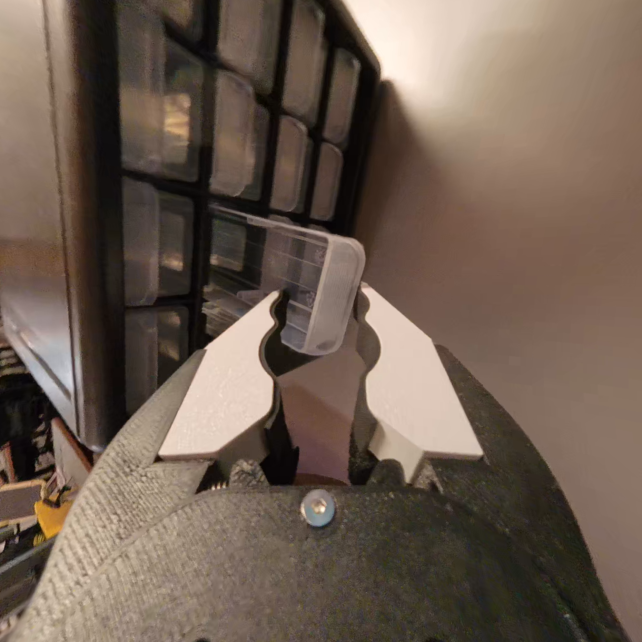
1. Between the surface at column 190, row 111 and the surface at column 619, row 90, what's the distance in centimeters? Format: JSON
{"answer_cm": 24.5}
2. Between the surface at column 296, row 76 and the surface at column 632, row 356, what's the distance in centimeters? Format: JSON
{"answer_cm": 27.3}
3. Between the surface at column 164, row 318 and the surface at column 512, row 414, what's the distance in centimeters? Format: JSON
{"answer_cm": 25.7}
